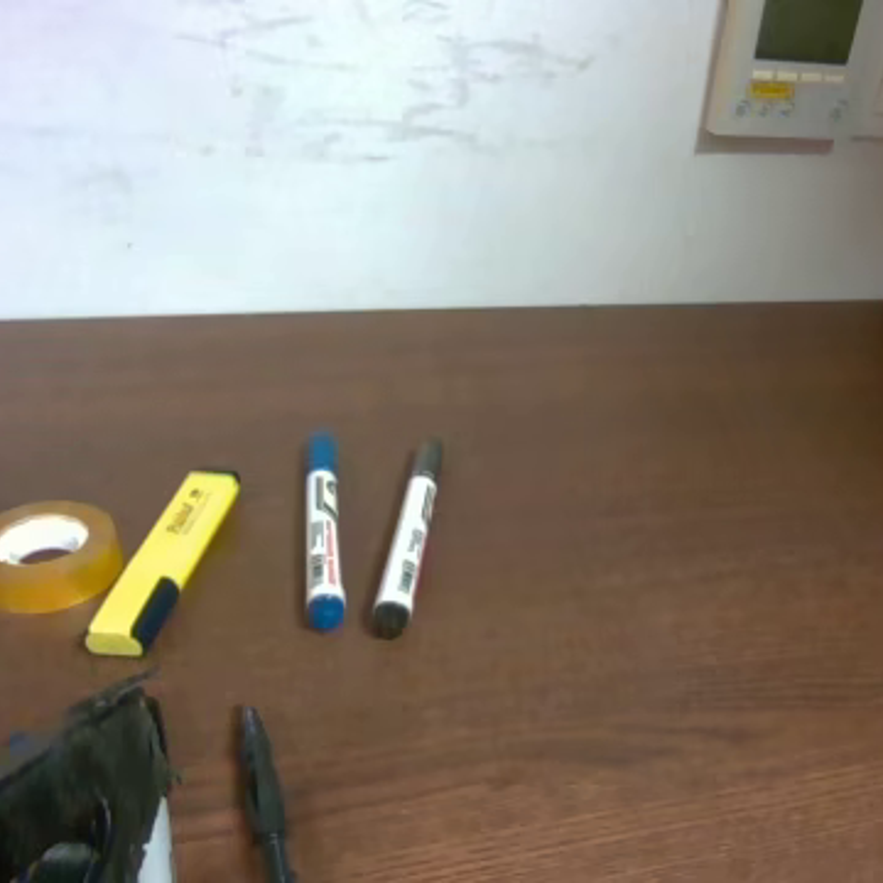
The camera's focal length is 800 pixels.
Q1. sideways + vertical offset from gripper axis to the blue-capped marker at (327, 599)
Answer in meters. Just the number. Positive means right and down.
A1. [-0.095, 0.127]

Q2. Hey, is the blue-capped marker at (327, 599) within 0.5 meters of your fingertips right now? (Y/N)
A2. Y

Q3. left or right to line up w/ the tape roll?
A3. left

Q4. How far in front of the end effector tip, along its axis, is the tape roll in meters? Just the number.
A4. 0.223

